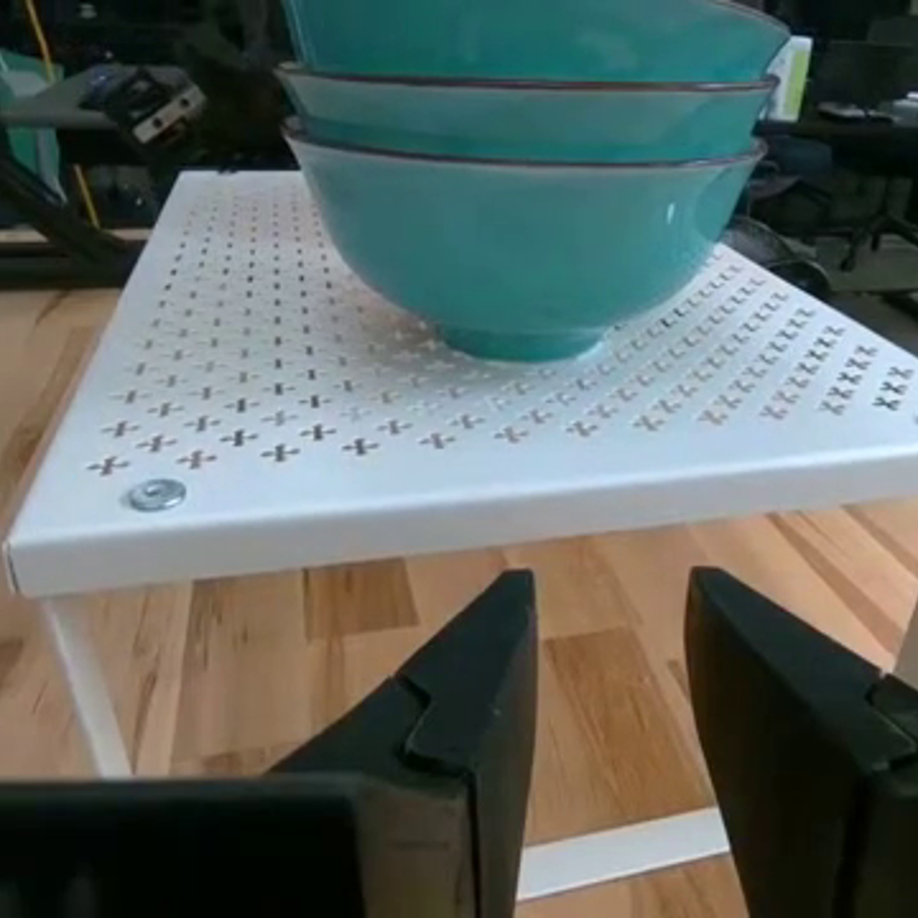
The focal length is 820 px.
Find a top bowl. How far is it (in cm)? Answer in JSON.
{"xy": [501, 39], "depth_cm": 15.2}
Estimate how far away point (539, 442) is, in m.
0.18
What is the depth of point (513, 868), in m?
0.08
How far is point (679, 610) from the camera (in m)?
0.34
